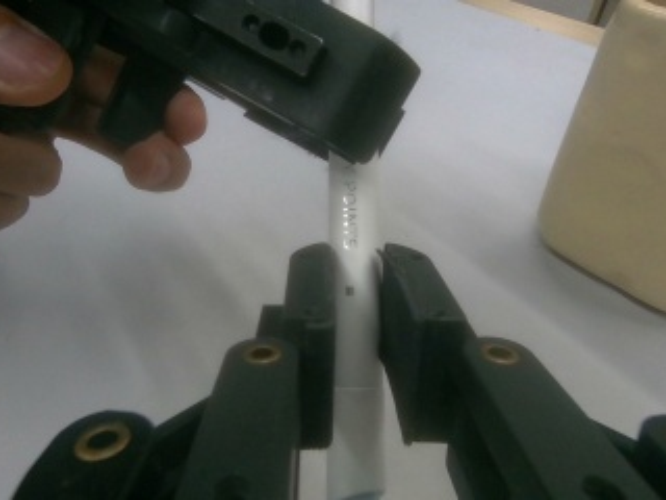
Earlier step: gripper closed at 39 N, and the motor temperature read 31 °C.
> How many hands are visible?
One hand
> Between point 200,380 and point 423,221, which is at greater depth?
Point 423,221
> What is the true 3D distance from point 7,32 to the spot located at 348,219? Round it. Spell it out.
Four inches
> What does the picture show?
A black gripper holds a white pen-like object upright over a pale surface, while a hand holds a black device against it and a cream-coloured container stands to the right.
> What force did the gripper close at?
The gripper closed at 39 N.
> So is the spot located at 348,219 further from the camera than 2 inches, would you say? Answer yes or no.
Yes
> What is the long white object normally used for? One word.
Writing
